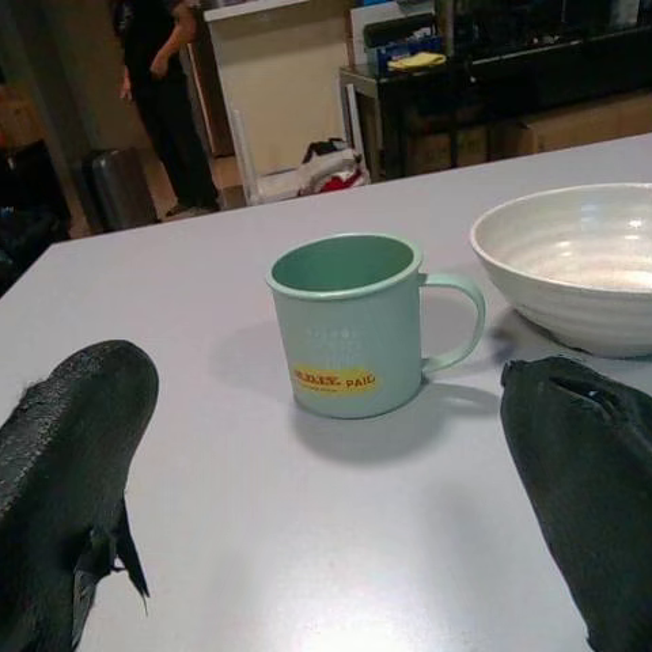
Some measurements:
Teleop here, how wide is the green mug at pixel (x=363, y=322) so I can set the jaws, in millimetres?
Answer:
I'd say 103 mm.
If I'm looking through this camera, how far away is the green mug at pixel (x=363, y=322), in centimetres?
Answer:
Somewhere near 26.2 cm.
